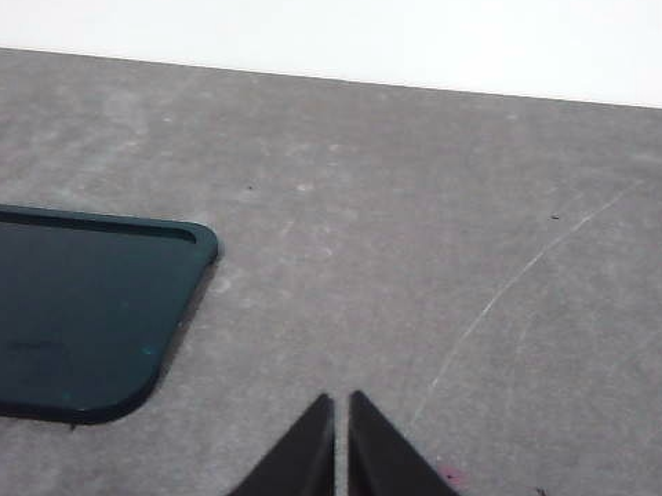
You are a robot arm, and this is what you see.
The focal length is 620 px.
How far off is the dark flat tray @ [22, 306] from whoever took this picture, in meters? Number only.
0.322

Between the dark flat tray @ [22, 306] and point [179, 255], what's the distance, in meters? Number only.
0.088

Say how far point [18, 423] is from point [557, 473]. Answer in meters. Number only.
0.226

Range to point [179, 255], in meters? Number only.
0.372

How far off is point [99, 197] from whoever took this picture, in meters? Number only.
0.435

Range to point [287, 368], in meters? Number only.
0.300

